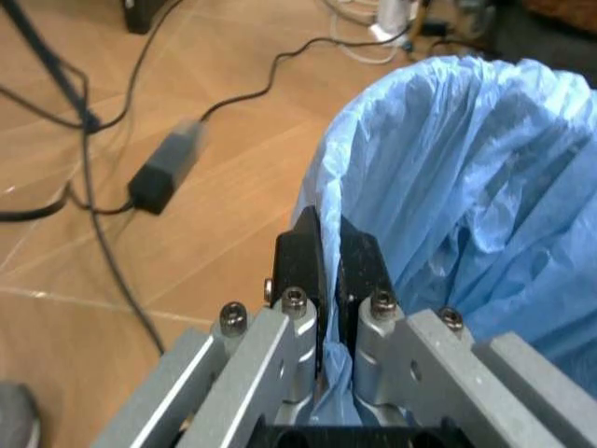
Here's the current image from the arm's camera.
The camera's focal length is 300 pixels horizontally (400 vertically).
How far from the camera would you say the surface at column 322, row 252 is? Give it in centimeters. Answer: ~9.5 centimeters
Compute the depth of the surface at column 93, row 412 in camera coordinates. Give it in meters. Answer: ~0.326 meters
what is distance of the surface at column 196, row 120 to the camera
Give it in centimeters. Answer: ~61.9 centimeters
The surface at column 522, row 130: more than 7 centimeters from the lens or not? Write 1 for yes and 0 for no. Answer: 1
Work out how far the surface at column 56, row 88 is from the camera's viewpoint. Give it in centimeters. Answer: ~64.6 centimeters
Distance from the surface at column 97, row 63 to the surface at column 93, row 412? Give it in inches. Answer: ~25.3 inches
